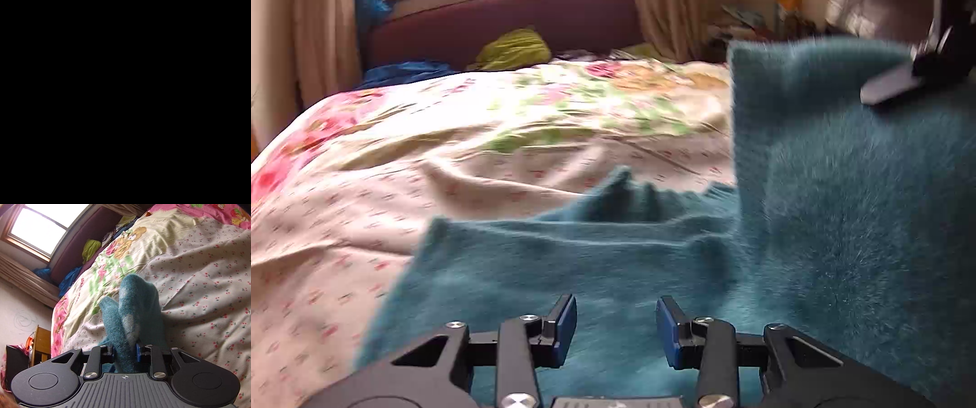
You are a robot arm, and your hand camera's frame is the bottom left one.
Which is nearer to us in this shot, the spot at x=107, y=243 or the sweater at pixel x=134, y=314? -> The sweater at pixel x=134, y=314
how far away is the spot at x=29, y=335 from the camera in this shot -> 141.0 cm
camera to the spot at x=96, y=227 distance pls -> 139.2 cm
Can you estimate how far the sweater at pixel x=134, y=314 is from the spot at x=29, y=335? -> 208.6 cm
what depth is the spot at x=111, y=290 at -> 49.2 cm
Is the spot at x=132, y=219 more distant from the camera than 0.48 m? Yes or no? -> Yes
